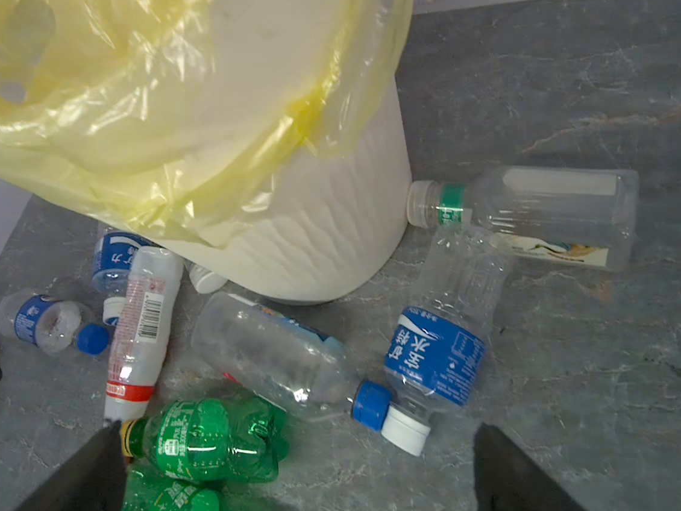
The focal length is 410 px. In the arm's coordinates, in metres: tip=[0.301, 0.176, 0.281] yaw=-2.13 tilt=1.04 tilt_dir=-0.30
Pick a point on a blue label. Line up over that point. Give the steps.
Blue label: pixel (437, 353)
Going straight down, the gripper lands at: (434, 458)
Offset right in the picture: about 0.019 m
Offset up in the picture: about 0.059 m
Picture right, in the arm's axes = (cos(yaw), sin(yaw)) = (cos(-2.13), sin(-2.13)) = (-0.531, -0.848)
Picture up, in the arm's axes = (-sin(yaw), cos(yaw)) = (0.848, -0.531)
Move = offset right * picture right + offset up * picture up = 0.019 * (-0.531, -0.848) + 0.059 * (0.848, -0.531) = (0.040, -0.047) m
New position = tip + move = (0.301, 0.176) + (0.040, -0.047) = (0.341, 0.129) m
Distance to move = sqrt(0.040^2 + (-0.047)^2) = 0.062 m
Lined up to begin with (within 0.02 m)? 0.062 >= 0.02, so no
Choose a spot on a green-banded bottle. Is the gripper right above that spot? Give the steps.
Green-banded bottle: pixel (204, 440)
Going straight down, the gripper lands at: (434, 458)
Offset right in the picture: about -0.170 m
Offset up in the picture: about 0.014 m
Picture right, in the arm's axes = (cos(yaw), sin(yaw)) = (cos(-2.13), sin(-2.13)) = (-0.531, -0.848)
Picture up, in the arm's axes = (-sin(yaw), cos(yaw)) = (0.848, -0.531)
Move = offset right * picture right + offset up * picture up = -0.170 * (-0.531, -0.848) + 0.014 * (0.848, -0.531) = (0.102, 0.137) m
New position = tip + move = (0.301, 0.176) + (0.102, 0.137) = (0.403, 0.313) m
Distance to move = sqrt(0.102^2 + 0.137^2) = 0.171 m
Lined up (within 0.02 m)? 0.171 >= 0.02, so no
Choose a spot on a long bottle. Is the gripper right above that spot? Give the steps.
Long bottle: pixel (562, 212)
Going straight down, the gripper lands at: (434, 458)
Offset right in the picture: about 0.121 m
Offset up in the picture: about 0.146 m
Picture right, in the arm's axes = (cos(yaw), sin(yaw)) = (cos(-2.13), sin(-2.13)) = (-0.531, -0.848)
Picture up, in the arm's axes = (-sin(yaw), cos(yaw)) = (0.848, -0.531)
Move = offset right * picture right + offset up * picture up = 0.121 * (-0.531, -0.848) + 0.146 * (0.848, -0.531) = (0.060, -0.180) m
New position = tip + move = (0.301, 0.176) + (0.060, -0.180) = (0.361, -0.004) m
Distance to move = sqrt(0.060^2 + (-0.180)^2) = 0.190 m
Lined up (within 0.02 m)? 0.190 >= 0.02, so no
